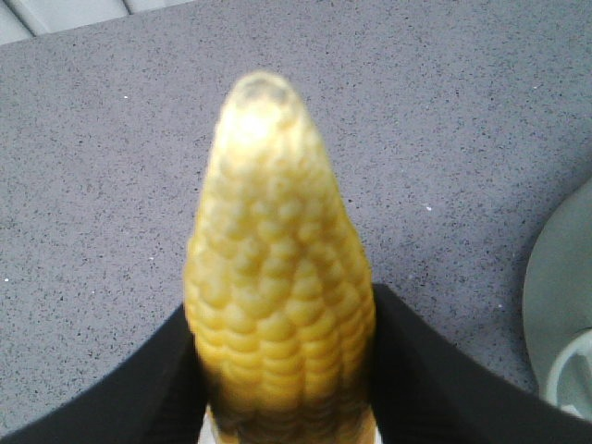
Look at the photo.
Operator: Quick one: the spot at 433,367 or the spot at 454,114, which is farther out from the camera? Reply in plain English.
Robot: Between the spot at 433,367 and the spot at 454,114, the one that lies farther from the camera is the spot at 454,114.
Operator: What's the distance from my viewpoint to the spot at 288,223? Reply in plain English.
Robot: The distance from the camera to the spot at 288,223 is 3.1 in.
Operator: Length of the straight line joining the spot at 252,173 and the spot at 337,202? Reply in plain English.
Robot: distance from the spot at 252,173 to the spot at 337,202 is roughly 0.7 in
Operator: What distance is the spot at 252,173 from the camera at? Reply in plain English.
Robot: From the lens, the spot at 252,173 is about 3.0 in away.
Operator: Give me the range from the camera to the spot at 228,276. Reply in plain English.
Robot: The spot at 228,276 has a depth from the camera of 3.2 in.
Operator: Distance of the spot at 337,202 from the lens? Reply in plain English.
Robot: In this image, the depth of the spot at 337,202 is roughly 3.4 in.
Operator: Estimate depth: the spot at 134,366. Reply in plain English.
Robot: The camera sees the spot at 134,366 at a depth of 3.2 in.
